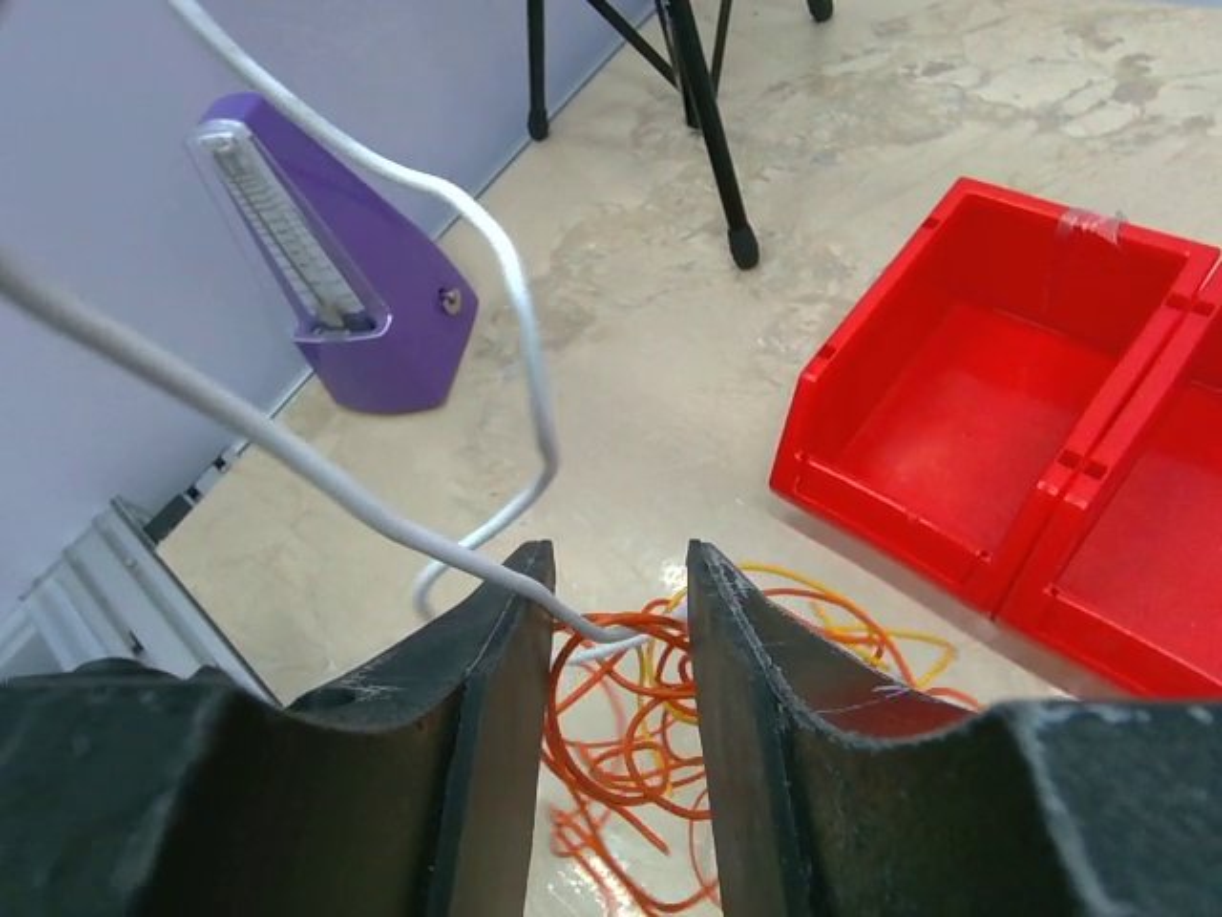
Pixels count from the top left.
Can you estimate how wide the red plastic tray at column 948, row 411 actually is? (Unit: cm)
12.0 cm
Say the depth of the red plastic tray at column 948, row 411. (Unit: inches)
15.8 in
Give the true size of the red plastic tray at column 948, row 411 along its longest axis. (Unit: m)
0.176 m
